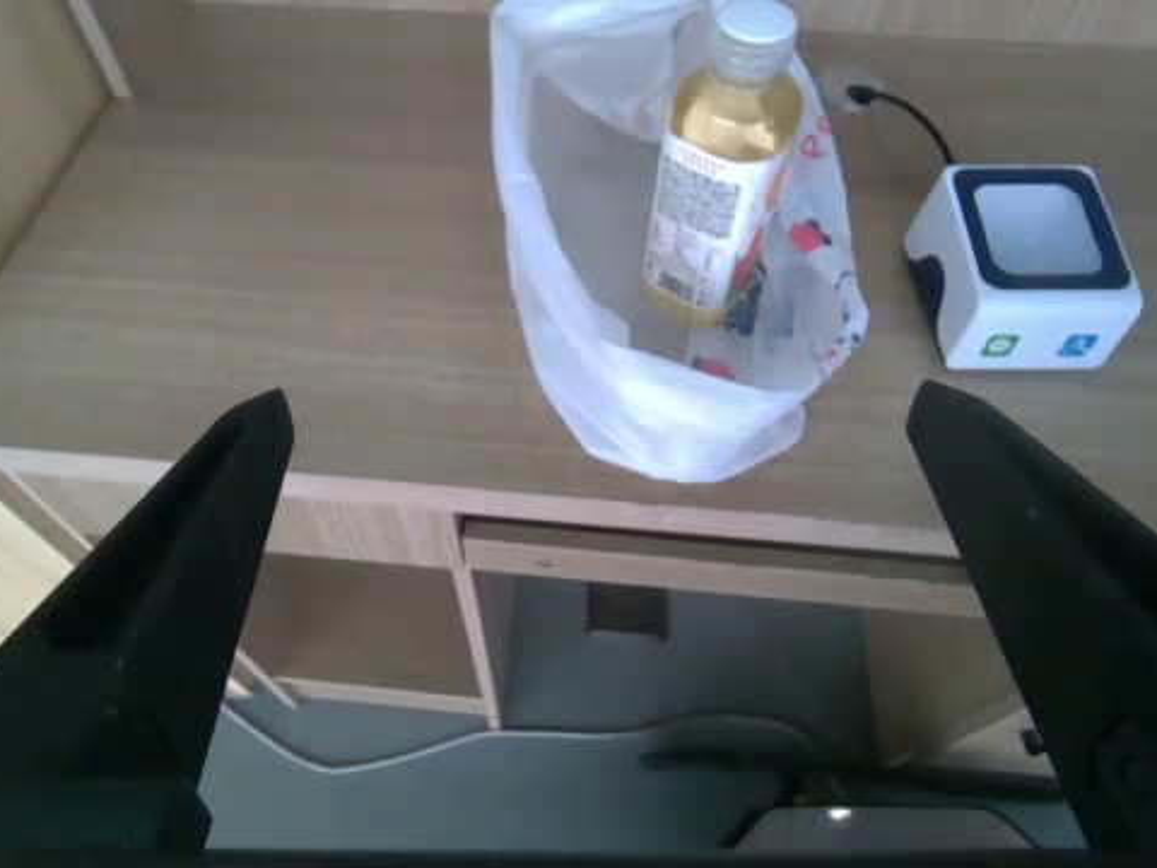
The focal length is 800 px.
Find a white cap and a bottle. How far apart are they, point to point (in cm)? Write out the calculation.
White cap: pixel (750, 37), depth ≈ 36.5 cm
Bottle: pixel (733, 119), depth ≈ 39.0 cm
Difference in the image plane ≈ 2.8 cm
Depth difference = 39.0 - 36.5 = 2.5 cm
Straight-line distance = √(difference in the image plane² + depth difference²) = √(2.8² + 2.5²) = 3.8 cm
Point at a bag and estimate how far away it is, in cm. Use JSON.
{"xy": [596, 59], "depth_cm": 54.2}
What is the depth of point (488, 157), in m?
0.597
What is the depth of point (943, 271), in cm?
48.2
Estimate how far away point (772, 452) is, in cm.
44.2
